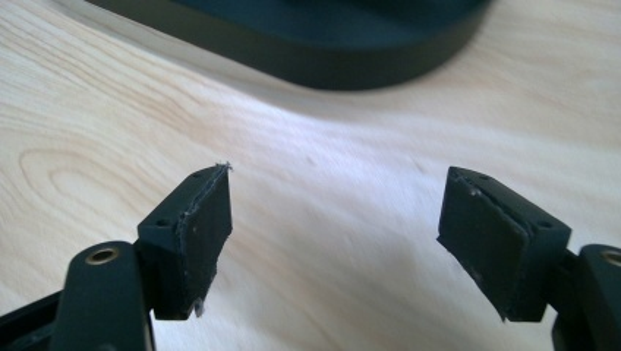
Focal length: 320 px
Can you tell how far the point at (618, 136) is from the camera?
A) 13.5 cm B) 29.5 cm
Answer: A
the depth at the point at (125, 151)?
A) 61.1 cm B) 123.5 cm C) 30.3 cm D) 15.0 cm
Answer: D
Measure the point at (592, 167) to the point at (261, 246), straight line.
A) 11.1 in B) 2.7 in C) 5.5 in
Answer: C
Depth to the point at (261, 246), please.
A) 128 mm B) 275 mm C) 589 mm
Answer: A
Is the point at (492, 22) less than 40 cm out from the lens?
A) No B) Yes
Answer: B
